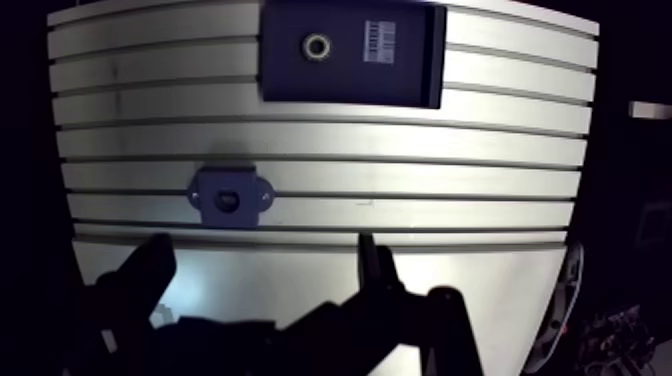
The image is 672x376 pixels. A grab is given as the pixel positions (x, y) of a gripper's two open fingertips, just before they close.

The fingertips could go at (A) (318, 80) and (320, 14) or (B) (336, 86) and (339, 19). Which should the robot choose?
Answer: A

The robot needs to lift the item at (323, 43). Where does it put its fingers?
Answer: [[299, 63], [334, 31]]

